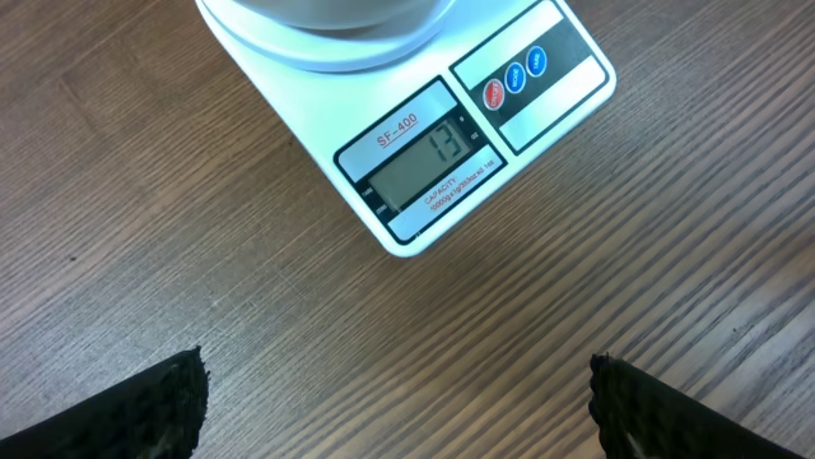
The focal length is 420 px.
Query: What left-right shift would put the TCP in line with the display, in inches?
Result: It comes to 0.6 inches to the right.
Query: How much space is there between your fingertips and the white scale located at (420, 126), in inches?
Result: Close to 5.3 inches.
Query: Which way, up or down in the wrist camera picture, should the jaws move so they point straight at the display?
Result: It's up.
